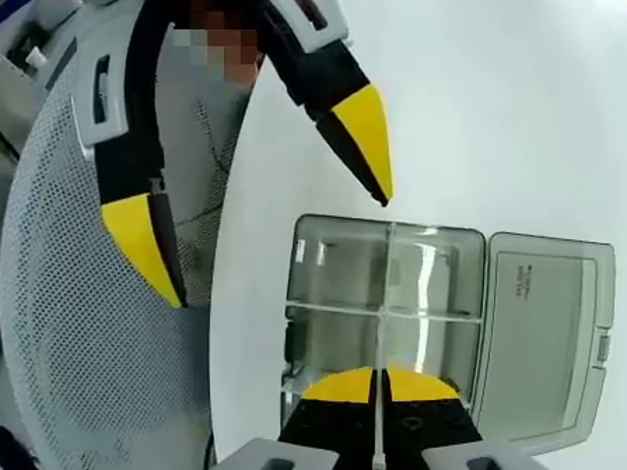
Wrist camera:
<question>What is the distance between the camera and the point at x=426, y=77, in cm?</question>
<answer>Relative to the camera, the point at x=426, y=77 sits at a depth of 23.0cm.</answer>
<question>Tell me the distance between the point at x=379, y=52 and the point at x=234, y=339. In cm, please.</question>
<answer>Straight-line distance, the point at x=379, y=52 to the point at x=234, y=339: 29.0cm.</answer>
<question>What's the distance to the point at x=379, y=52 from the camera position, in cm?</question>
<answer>The point at x=379, y=52 lies at roughly 24.4cm from the camera.</answer>
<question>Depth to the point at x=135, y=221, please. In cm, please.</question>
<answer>The point at x=135, y=221 lies at roughly 9.1cm from the camera.</answer>
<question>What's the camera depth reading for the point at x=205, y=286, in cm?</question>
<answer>In this image, the depth of the point at x=205, y=286 is roughly 25.6cm.</answer>
